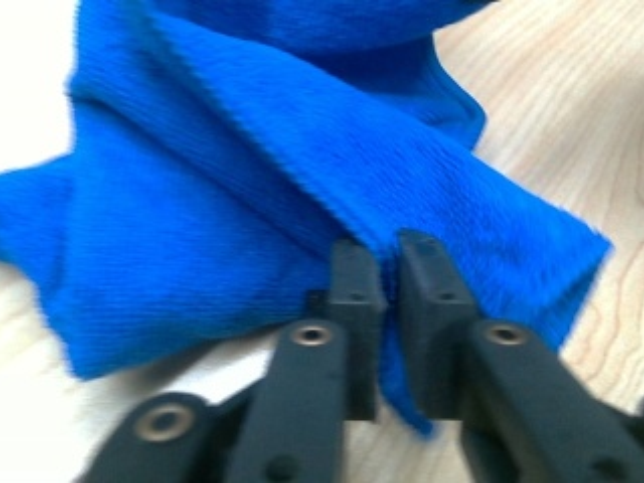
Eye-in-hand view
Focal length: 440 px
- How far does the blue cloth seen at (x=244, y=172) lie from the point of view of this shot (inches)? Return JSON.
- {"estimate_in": 3.9}
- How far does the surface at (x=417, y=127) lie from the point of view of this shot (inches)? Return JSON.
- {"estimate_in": 4.0}
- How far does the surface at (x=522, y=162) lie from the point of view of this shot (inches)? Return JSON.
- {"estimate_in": 6.6}
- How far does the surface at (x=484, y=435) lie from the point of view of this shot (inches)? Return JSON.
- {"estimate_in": 2.6}
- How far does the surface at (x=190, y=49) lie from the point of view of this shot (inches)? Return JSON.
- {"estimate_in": 3.7}
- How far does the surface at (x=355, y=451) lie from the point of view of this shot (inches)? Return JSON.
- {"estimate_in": 4.3}
